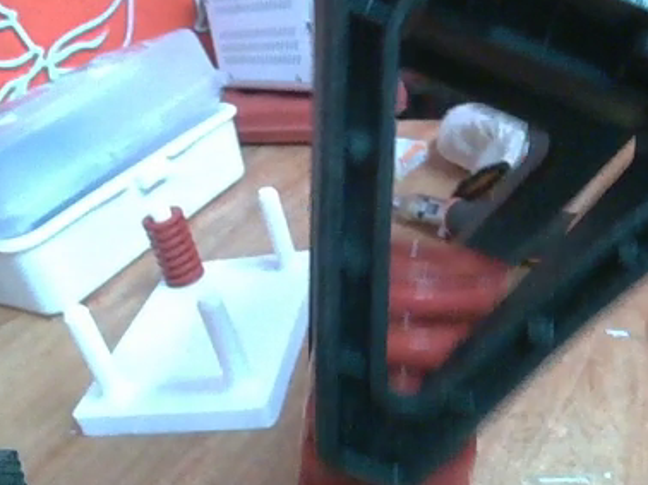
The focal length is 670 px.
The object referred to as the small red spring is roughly 51 millimetres long.
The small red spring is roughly 30 millimetres across.
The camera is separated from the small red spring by 465 millimetres.
